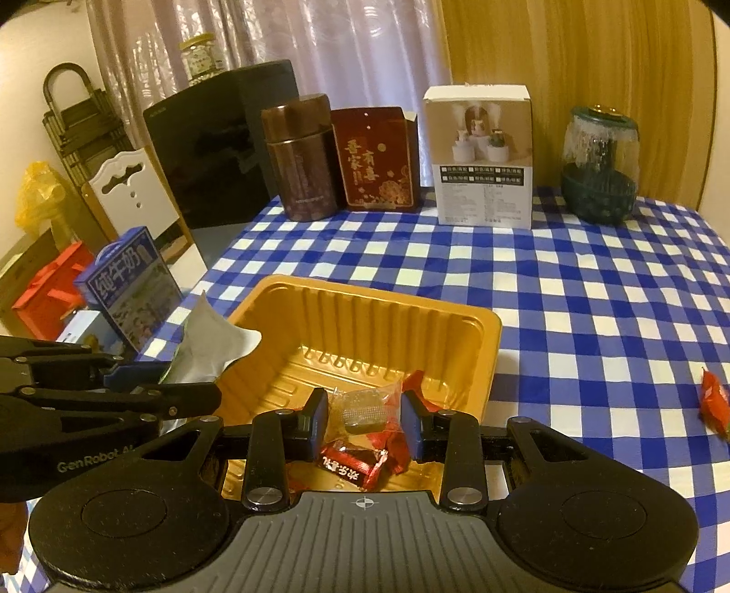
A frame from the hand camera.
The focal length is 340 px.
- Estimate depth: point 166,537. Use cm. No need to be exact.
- 4 cm from the camera.
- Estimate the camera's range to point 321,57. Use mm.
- That's 1089 mm.
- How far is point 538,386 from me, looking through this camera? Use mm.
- It's 254 mm away.
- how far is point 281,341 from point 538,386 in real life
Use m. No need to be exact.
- roughly 0.23 m
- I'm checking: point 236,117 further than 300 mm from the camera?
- Yes
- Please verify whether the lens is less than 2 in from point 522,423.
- No
